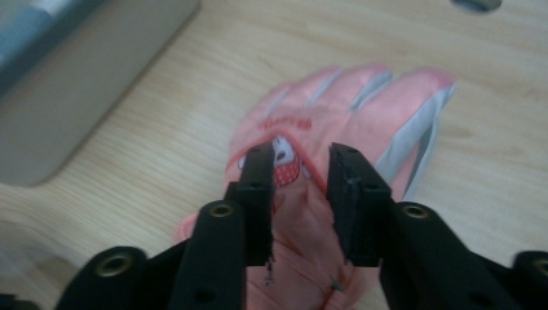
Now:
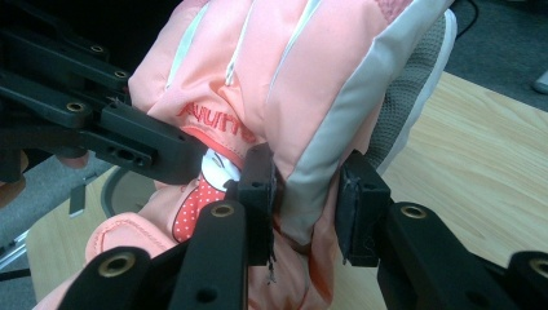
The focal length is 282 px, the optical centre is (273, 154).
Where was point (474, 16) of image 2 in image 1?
out of view
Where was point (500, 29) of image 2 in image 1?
out of view
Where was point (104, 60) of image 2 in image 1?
moved
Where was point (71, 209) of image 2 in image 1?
out of view
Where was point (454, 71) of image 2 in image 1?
out of view
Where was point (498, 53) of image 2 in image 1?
out of view
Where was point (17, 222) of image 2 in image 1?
out of view
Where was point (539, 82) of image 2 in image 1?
out of view
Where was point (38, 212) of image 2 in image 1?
out of view
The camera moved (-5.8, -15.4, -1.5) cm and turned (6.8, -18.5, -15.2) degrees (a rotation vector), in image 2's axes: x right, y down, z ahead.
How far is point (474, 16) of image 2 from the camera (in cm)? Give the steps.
In image 1: out of view, so can't triangulate
Depth ≈ 135.6 cm
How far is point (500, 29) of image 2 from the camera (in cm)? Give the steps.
In image 1: out of view, so can't triangulate
Depth ≈ 127.2 cm
